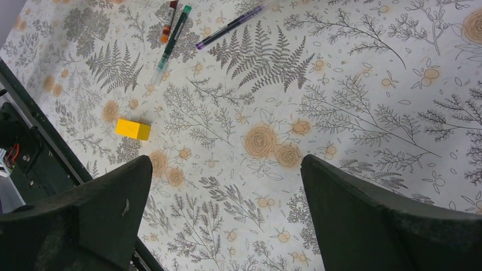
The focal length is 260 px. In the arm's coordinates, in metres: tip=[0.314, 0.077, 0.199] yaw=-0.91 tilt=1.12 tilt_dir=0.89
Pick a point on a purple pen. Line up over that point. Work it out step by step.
Purple pen: pixel (241, 19)
Spot straight below the gripper: (294, 170)
Error right in the image ≈ -0.064 m
Error up in the image ≈ 0.219 m
Image right, in the arm's axes = (cos(yaw), sin(yaw)) = (cos(-0.91), sin(-0.91)) = (0.614, -0.790)
Image up, in the arm's axes = (-sin(yaw), cos(yaw)) = (0.790, 0.614)
Move = error right * image right + error up * image up = -0.064 * (0.614, -0.790) + 0.219 * (0.790, 0.614) = (0.134, 0.185) m
Target = tip + move = (0.314, 0.077) + (0.134, 0.185) = (0.448, 0.262) m
Length of the move = sqrt(0.134^2 + 0.185^2) = 0.228 m
Lined up before the move (within 0.02 m)? 0.228 >= 0.02, so no
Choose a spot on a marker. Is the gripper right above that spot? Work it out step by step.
Marker: pixel (170, 13)
Spot straight below the gripper: (294, 170)
Error right in the image ≈ -0.191 m
Error up in the image ≈ 0.265 m
Image right, in the arm's axes = (cos(yaw), sin(yaw)) = (cos(-0.91), sin(-0.91)) = (0.614, -0.790)
Image up, in the arm's axes = (-sin(yaw), cos(yaw)) = (0.790, 0.614)
Move = error right * image right + error up * image up = -0.191 * (0.614, -0.790) + 0.265 * (0.790, 0.614) = (0.092, 0.314) m
Target = tip + move = (0.314, 0.077) + (0.092, 0.314) = (0.406, 0.391) m
Length of the move = sqrt(0.092^2 + 0.314^2) = 0.327 m
Lined up (within 0.02 m)? 0.327 >= 0.02, so no
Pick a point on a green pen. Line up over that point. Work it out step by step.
Green pen: pixel (156, 80)
Spot straight below the gripper: (294, 170)
Error right in the image ≈ -0.217 m
Error up in the image ≈ 0.151 m
Image right, in the arm's axes = (cos(yaw), sin(yaw)) = (cos(-0.91), sin(-0.91)) = (0.614, -0.790)
Image up, in the arm's axes = (-sin(yaw), cos(yaw)) = (0.790, 0.614)
Move = error right * image right + error up * image up = -0.217 * (0.614, -0.790) + 0.151 * (0.790, 0.614) = (-0.014, 0.264) m
Target = tip + move = (0.314, 0.077) + (-0.014, 0.264) = (0.300, 0.341) m
Length of the move = sqrt((-0.014)^2 + 0.264^2) = 0.264 m
Lined up before the move (within 0.02 m)? 0.264 >= 0.02, so no
